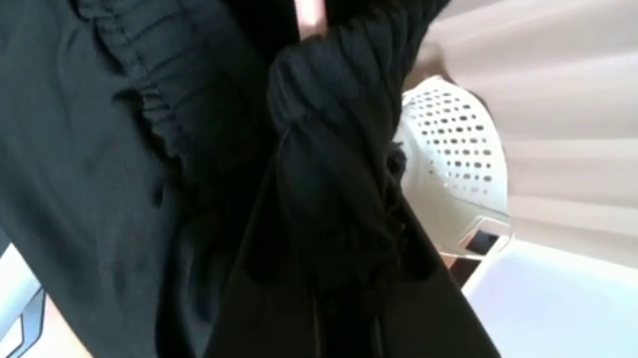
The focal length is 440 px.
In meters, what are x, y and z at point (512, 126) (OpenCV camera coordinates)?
(0.449, -0.123, 1.033)

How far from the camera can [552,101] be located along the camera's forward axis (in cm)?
89.2

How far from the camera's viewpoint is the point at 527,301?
117.2 cm

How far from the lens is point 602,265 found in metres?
1.11

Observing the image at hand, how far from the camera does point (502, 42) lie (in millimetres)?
864

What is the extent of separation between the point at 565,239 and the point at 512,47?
584 millimetres

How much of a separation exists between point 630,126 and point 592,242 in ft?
1.32

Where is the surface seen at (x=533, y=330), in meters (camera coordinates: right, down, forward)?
(0.525, 0.372, 1.111)

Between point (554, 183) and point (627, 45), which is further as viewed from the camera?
point (554, 183)

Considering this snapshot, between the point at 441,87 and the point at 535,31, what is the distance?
26.2 centimetres

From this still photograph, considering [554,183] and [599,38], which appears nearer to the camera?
[599,38]

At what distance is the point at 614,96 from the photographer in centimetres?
78.2

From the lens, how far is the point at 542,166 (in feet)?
3.51

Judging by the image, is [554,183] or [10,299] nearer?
[10,299]

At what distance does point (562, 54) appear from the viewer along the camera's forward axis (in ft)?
2.57

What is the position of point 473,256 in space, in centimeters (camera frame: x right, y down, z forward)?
(39.7, 19.7, 115.3)

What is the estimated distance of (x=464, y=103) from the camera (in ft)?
3.49

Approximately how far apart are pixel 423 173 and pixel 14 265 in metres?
1.03

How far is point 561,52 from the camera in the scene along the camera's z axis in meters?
0.78

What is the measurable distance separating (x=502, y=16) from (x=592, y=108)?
0.24m

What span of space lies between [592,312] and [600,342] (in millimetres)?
73
